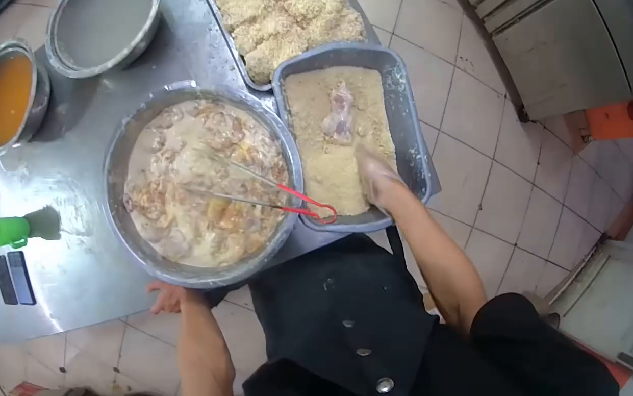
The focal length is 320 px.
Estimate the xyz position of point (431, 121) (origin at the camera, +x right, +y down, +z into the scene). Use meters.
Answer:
(0.642, -0.407, 1.612)

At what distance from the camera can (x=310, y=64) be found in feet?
1.842

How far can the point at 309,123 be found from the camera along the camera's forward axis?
61.0 cm

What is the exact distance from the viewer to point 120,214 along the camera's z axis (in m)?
0.532

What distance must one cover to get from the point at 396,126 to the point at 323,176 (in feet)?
0.637

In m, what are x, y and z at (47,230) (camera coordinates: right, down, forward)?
(-0.722, 0.105, 0.618)

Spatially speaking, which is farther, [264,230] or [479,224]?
[479,224]

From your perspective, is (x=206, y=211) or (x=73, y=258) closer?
(x=206, y=211)

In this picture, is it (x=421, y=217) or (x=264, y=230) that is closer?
(x=421, y=217)

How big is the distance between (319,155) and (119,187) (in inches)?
16.23

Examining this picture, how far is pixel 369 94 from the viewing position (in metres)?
0.649

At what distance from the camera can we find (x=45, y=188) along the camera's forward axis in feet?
2.010

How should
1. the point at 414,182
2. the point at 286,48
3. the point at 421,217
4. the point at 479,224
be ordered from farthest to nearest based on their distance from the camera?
the point at 479,224, the point at 414,182, the point at 286,48, the point at 421,217

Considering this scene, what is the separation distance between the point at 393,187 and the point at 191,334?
1.367 ft

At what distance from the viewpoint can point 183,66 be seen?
63.6cm

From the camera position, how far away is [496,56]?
166.9 centimetres

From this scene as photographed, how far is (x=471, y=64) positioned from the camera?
5.482 ft

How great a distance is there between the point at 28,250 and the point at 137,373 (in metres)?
1.401

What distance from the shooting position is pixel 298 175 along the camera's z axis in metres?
0.547

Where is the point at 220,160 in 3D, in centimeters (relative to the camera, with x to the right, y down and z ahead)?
(-18.1, -7.1, 57.4)

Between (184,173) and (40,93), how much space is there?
0.513 m

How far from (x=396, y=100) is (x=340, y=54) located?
0.151 metres

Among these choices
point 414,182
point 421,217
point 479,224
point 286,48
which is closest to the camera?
point 421,217
